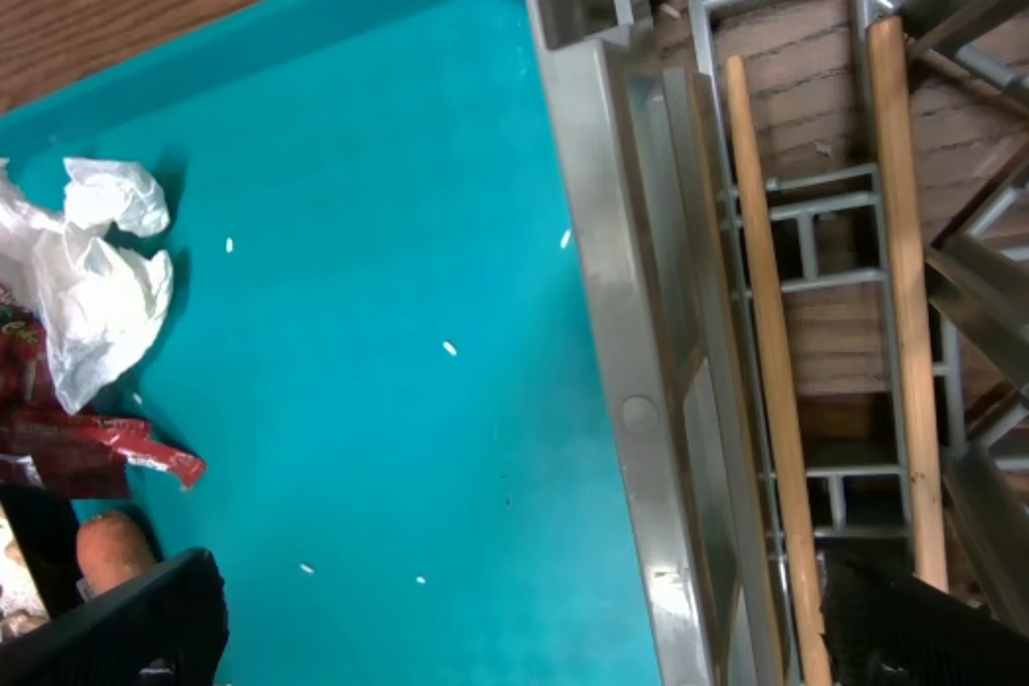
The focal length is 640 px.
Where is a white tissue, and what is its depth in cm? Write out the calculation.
Position in the image: (95, 291)
Edges: (3, 282), (172, 279)
Span in the image = sqrt((172 - 3)**2 + (282 - 279)**2) = 169 px
True span ~ 6.1 cm
Depth = focal length * true span / span in the image = 640 * 6.1 / 169 = 23.1 cm
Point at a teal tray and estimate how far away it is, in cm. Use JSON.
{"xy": [331, 124], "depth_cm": 21.5}
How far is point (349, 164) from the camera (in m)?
0.216
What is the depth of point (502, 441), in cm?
22.5
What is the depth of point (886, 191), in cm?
13.8
